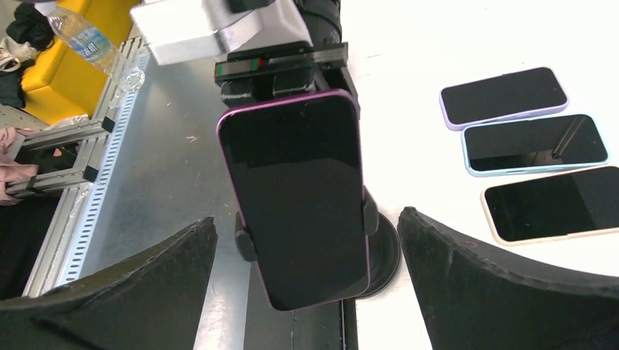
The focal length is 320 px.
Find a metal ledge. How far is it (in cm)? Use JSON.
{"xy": [106, 170], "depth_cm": 63.5}
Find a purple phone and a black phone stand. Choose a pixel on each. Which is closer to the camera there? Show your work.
Purple phone: at (295, 192), depth ≈ 17.8 cm
Black phone stand: at (383, 255), depth ≈ 39.0 cm
Compare the depths: 17.8 < 39.0
Closer to the camera: purple phone
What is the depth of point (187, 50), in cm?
13.0
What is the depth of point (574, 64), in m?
0.44
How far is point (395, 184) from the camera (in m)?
0.44
